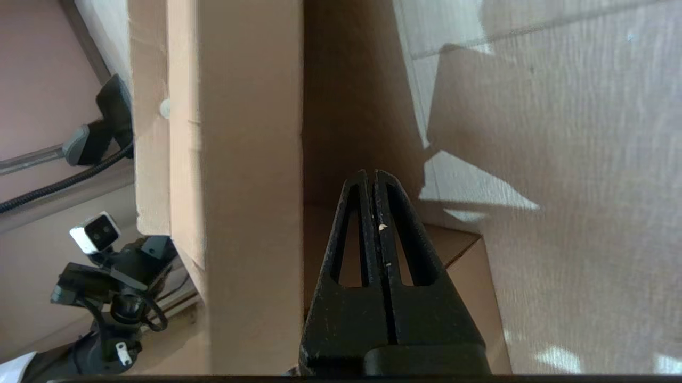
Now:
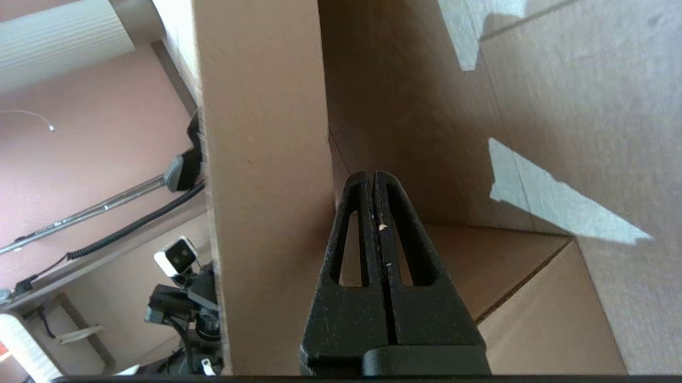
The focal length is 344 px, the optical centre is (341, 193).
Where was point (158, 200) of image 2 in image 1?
[53, 173]
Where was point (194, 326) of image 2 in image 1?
[109, 308]
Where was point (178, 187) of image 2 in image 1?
[79, 161]
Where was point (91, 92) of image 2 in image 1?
out of view
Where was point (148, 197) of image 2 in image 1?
[40, 168]
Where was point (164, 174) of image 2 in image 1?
[63, 144]
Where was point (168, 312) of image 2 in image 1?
[81, 292]
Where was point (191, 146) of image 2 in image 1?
[99, 116]
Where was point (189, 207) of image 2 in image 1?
[93, 184]
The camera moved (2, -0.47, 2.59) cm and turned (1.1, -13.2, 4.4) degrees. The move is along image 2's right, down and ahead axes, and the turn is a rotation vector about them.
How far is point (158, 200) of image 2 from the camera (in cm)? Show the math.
In image 1: (53, 173)
Lens distortion: small
With the camera's turn undone = (53, 173) rotated by (-1.1, 13.2, -4.4) degrees = (167, 198)
Shift in x = 167 - 158 = 9 px, too small to triangulate
Depth ≈ 131.7 cm
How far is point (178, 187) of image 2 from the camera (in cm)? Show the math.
In image 1: (79, 161)
Lens distortion: small
With the camera's turn undone = (79, 161) rotated by (-1.1, 13.2, -4.4) degrees = (186, 186)
Shift in x = 186 - 178 = 8 px, too small to triangulate
Depth ≈ 128.3 cm
